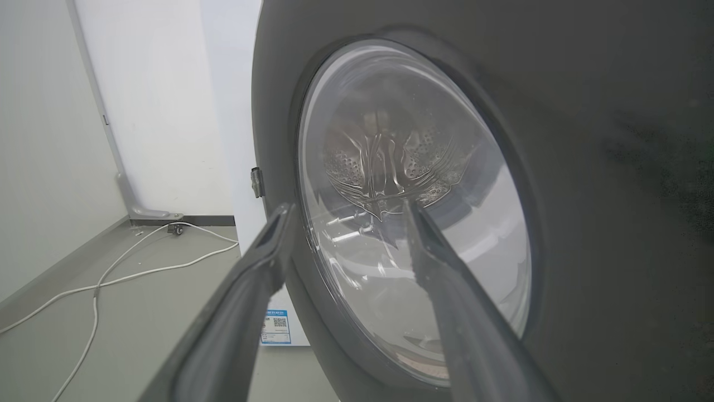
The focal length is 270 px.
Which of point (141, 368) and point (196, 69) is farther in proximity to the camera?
point (196, 69)

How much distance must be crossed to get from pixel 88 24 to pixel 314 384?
50.21 inches

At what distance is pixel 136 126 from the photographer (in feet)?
3.253

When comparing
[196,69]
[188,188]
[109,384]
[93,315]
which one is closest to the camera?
[109,384]

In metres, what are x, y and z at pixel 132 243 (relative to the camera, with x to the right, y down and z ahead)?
(-0.873, 0.198, 1.057)

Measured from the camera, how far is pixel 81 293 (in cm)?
81.5

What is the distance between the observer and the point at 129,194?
3.567 ft

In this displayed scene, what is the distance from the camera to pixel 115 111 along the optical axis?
96.7 centimetres

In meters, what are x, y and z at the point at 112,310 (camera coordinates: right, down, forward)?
(-0.696, 0.338, 0.760)

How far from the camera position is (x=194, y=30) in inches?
33.63

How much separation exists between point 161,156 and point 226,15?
2.921 ft

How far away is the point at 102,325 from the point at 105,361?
13.7cm

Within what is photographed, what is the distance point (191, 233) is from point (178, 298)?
379mm

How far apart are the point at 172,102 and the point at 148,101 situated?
0.285 feet

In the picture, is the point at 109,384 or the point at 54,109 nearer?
the point at 109,384

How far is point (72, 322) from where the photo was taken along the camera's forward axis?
71.4 centimetres

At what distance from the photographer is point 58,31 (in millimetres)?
781

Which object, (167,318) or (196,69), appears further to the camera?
(196,69)

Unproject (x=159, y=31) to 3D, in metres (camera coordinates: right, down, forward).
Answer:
(-0.633, -0.528, 0.861)

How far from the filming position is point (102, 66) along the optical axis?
90.1 cm

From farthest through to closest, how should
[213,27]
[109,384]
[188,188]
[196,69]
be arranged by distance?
1. [188,188]
2. [196,69]
3. [109,384]
4. [213,27]

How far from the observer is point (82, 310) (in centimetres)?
75.4

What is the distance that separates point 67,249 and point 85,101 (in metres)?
0.501
